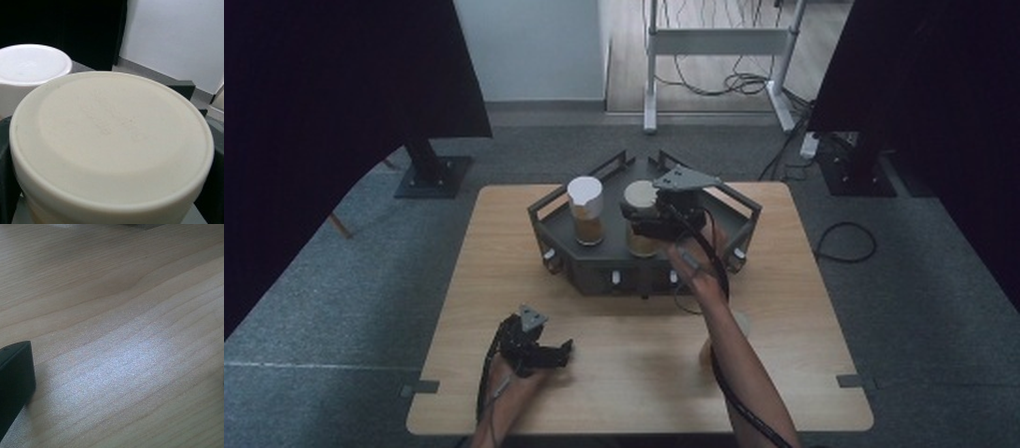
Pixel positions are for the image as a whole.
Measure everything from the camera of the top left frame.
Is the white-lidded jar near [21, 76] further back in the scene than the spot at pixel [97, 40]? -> No.
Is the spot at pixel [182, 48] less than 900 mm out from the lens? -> No.
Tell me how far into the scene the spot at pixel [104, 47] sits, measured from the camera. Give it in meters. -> Roughly 1.49 m.
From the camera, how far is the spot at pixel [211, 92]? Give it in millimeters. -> Roughly 1924 mm.
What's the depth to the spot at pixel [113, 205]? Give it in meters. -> Roughly 0.05 m.
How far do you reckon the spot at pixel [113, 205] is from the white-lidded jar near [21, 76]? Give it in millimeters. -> Roughly 121 mm.
